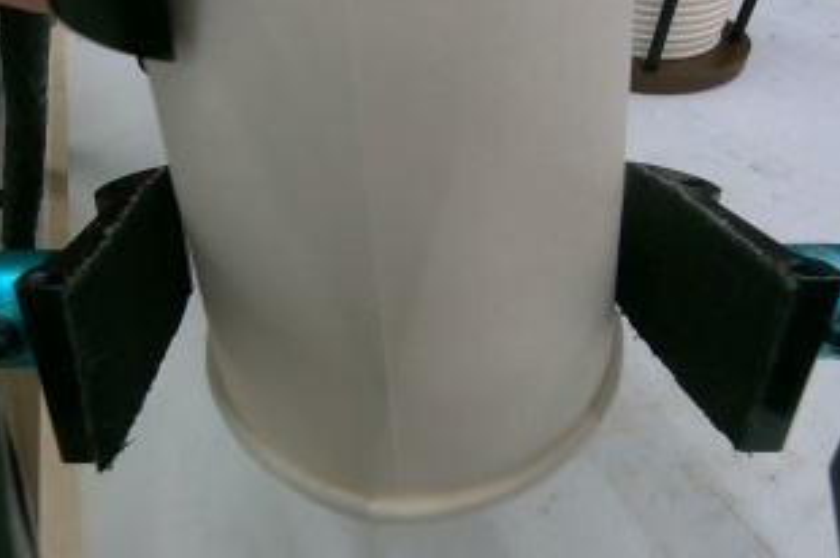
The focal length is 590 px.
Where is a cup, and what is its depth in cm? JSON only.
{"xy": [388, 209], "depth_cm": 6.8}
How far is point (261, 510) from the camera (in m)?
0.165
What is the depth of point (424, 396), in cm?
7.9
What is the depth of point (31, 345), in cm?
7.2
